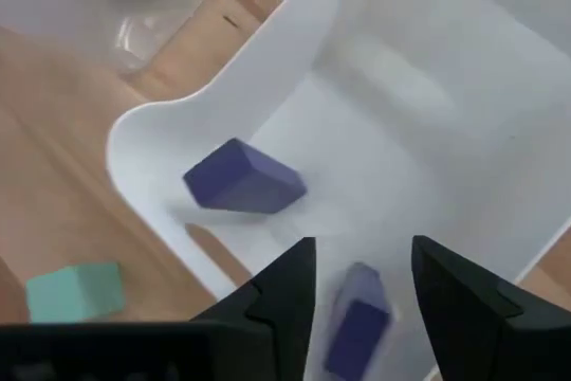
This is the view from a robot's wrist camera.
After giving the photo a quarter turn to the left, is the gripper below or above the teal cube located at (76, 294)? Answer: above
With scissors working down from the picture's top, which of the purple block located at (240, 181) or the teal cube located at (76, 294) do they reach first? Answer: the purple block
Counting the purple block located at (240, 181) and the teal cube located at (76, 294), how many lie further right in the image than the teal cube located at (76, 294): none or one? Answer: one
